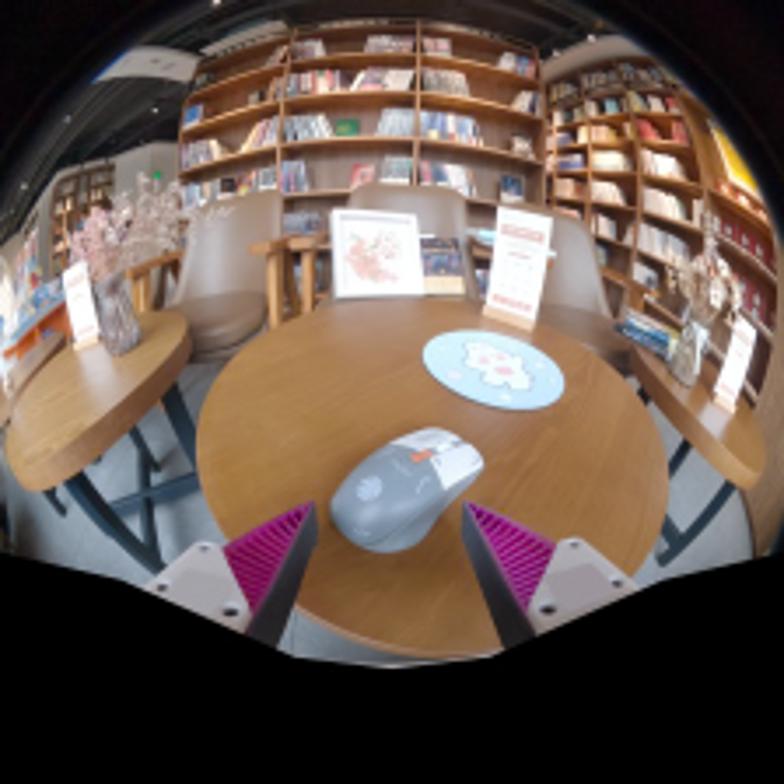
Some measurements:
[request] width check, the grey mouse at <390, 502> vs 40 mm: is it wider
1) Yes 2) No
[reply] 1)
